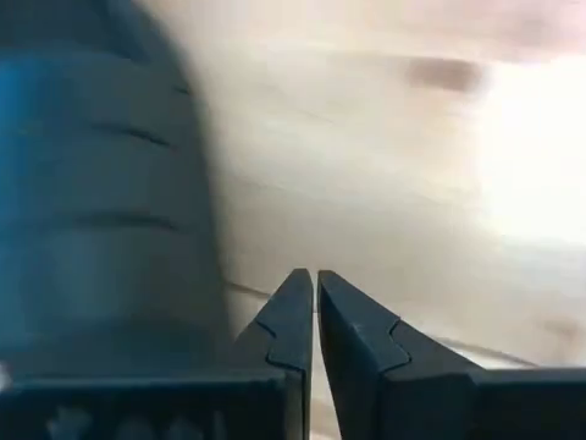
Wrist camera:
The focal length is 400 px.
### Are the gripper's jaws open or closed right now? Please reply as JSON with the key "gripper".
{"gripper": "closed"}

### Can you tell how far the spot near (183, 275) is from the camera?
About 144 millimeters from the camera.

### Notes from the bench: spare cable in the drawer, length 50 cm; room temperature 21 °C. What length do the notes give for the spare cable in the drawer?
The notes give the spare cable's length as 50 cm.

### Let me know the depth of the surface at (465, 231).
Close to 124 millimeters.

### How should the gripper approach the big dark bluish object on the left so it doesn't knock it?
Slowly, avoiding a sideways bump

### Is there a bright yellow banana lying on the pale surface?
No, there is no banana in view.

